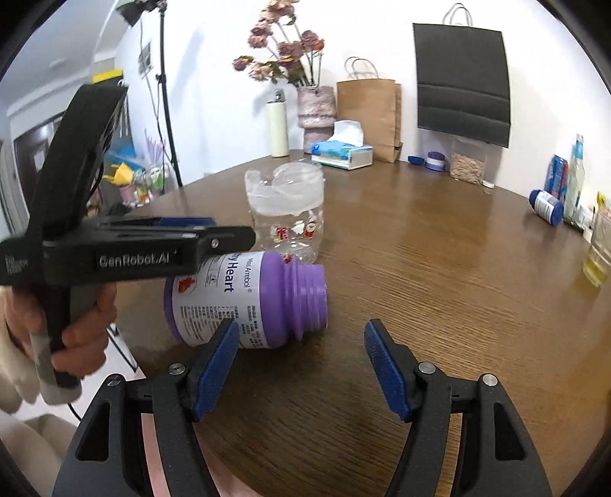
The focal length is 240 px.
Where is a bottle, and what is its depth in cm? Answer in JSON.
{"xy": [277, 301], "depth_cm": 12.1}
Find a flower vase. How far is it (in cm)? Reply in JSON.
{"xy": [317, 109], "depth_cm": 62.0}
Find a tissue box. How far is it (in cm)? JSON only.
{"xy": [338, 154], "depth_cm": 51.9}
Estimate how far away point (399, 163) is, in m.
0.611
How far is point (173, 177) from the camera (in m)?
1.595
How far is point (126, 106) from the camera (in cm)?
160.6
